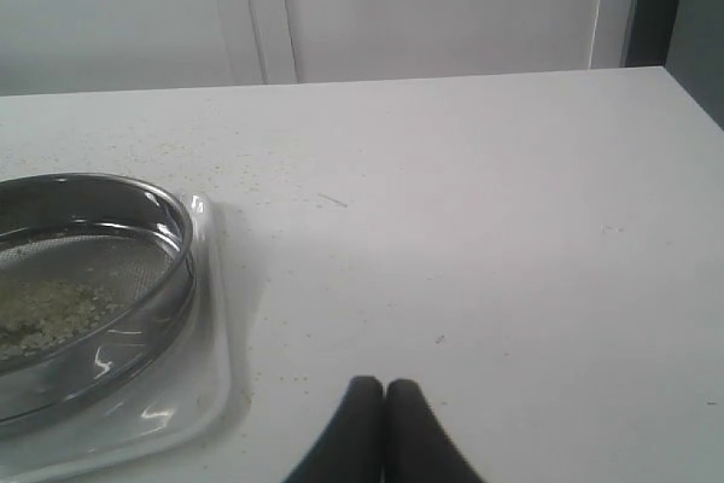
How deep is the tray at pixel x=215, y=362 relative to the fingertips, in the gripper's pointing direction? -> Along where the gripper points, the separation between its tips and the tray at pixel x=215, y=362 is 20.6 centimetres.
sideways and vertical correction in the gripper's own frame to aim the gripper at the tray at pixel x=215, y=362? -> To line the gripper up with the tray at pixel x=215, y=362 in its own frame, it should move 9.6 centimetres to the left and 10.2 centimetres down.
